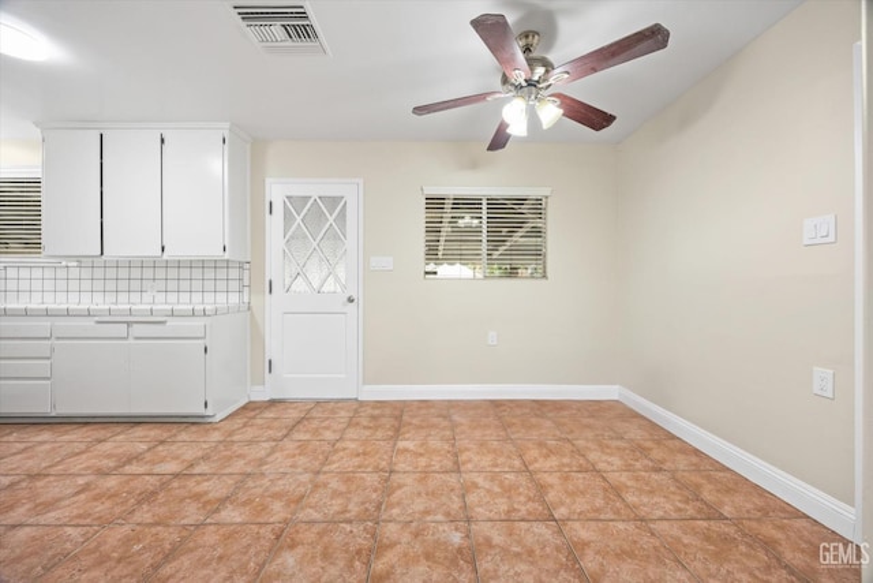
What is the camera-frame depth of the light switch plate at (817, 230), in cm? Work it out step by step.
Edge pixels: (802, 230), (836, 230)
Actual span across the line of sight ≈ 15.1 cm
Span in pixels = 836 − 802 = 34 px
Focal length ≈ 360 px
Depth = focal length × actual span / span in pixels = 360 × 15.1 / 34 = 159.9 cm
